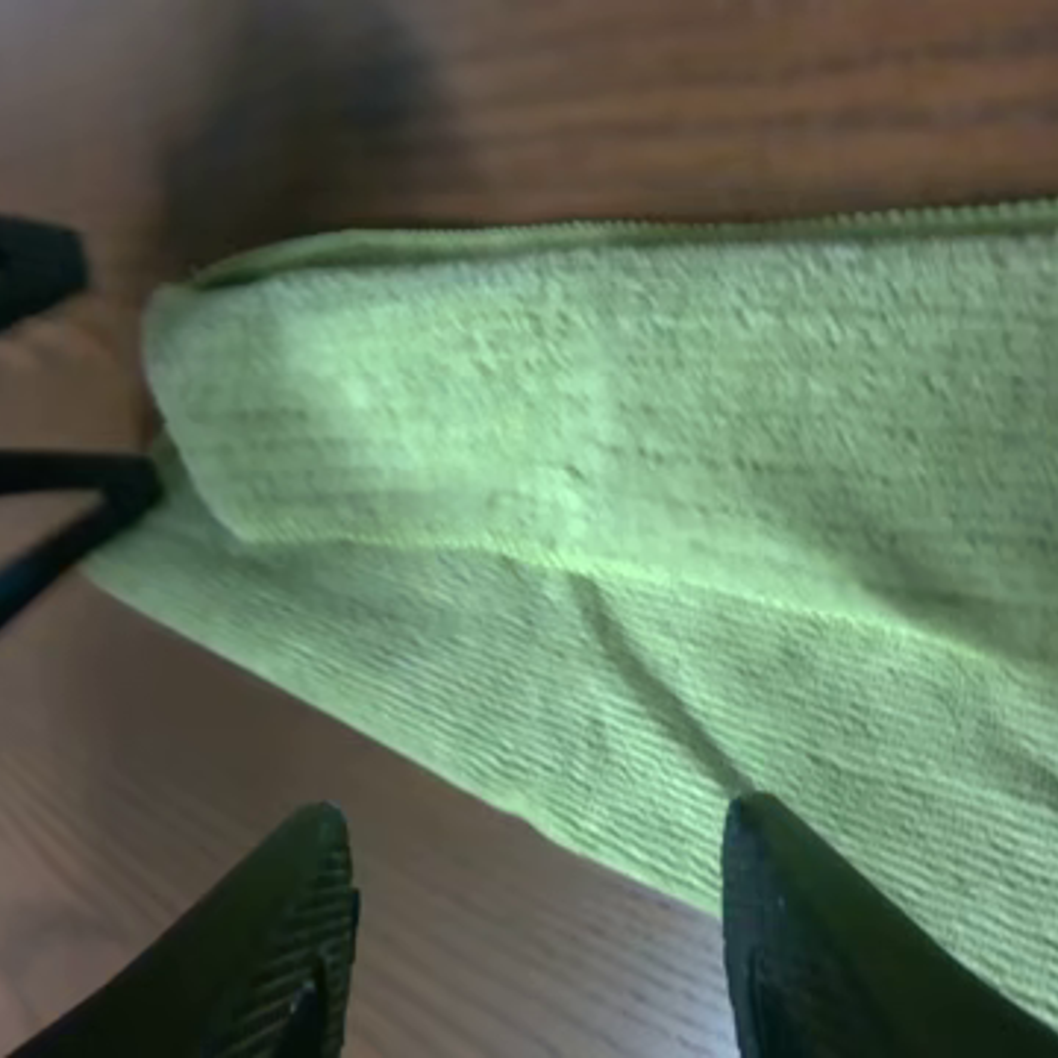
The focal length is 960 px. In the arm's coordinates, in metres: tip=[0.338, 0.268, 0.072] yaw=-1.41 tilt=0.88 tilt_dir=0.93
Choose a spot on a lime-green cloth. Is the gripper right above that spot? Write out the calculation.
Lime-green cloth: pixel (924, 518)
Spot straight below the gripper: (834, 801)
Gap right in the image ≈ 0.019 m
Gap up in the image ≈ 0.043 m
Image right, in the arm's axes = (cos(yaw), sin(yaw)) = (cos(-1.41), sin(-1.41)) = (0.160, -0.987)
Image up, in the arm's axes = (-sin(yaw), cos(yaw)) = (0.987, 0.160)
Move = gap right × image right + gap up × image up = 0.019 × (0.160, -0.987) + 0.043 × (0.987, 0.160) = (0.045, -0.012) m
Target = tip + move = (0.338, 0.268) + (0.045, -0.012) = (0.383, 0.256) m
Length of the move = √(0.045² + (-0.012)²) = 0.047 m
Lined up (within 0.02 m)? 0.047 ≥ 0.02, so no
